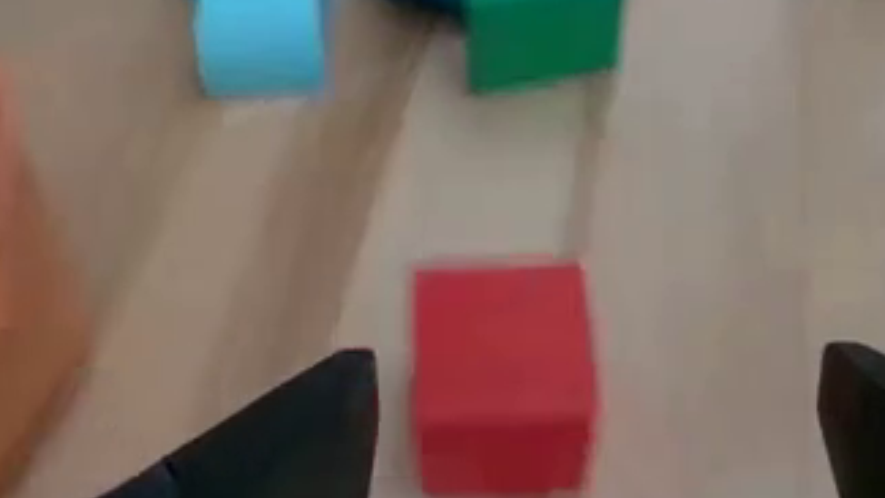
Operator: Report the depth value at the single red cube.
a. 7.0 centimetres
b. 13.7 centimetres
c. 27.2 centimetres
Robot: b.
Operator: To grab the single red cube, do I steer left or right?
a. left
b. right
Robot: a.
